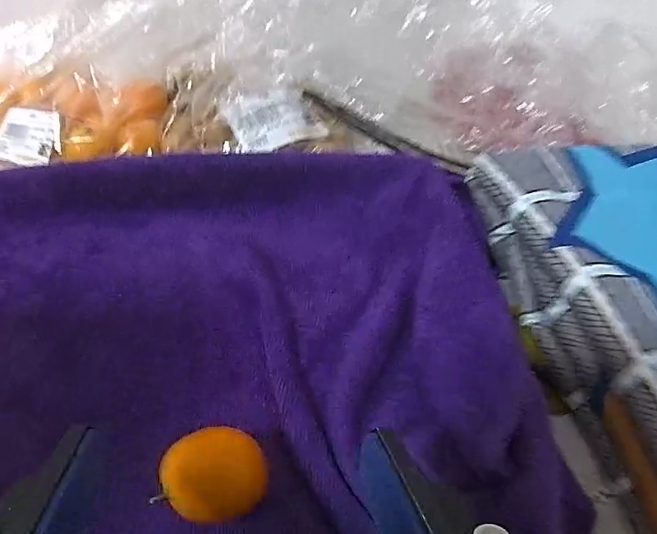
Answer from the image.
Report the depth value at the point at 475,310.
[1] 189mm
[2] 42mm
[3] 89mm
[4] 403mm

1

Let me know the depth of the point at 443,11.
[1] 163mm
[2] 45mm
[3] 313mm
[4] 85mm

3

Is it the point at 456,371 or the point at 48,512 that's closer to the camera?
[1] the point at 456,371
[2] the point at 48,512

2

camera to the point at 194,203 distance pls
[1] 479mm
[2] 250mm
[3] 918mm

2

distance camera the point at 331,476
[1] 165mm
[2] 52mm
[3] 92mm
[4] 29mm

1

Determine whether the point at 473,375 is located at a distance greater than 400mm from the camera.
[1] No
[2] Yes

1

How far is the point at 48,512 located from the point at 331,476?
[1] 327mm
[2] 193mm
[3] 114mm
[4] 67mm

3

